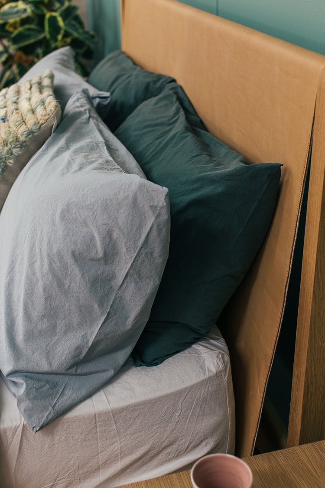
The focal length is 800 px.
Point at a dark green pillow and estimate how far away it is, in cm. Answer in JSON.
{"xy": [197, 218], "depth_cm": 145.4}
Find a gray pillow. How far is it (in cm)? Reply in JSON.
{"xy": [67, 79], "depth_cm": 200.9}
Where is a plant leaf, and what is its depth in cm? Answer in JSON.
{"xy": [27, 35], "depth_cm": 298.7}
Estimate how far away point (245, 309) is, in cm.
155.5
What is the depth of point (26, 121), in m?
1.644
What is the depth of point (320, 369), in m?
1.403
